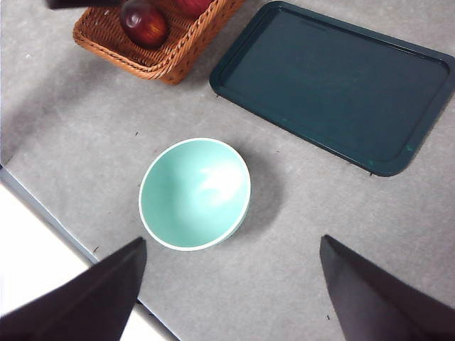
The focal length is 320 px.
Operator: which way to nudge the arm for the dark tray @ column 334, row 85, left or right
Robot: Right
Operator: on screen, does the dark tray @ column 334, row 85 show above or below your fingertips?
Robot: Above
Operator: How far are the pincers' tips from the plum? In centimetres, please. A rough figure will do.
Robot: 41 cm
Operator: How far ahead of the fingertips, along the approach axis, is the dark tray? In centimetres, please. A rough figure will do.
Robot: 29 cm
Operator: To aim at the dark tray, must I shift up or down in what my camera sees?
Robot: Up
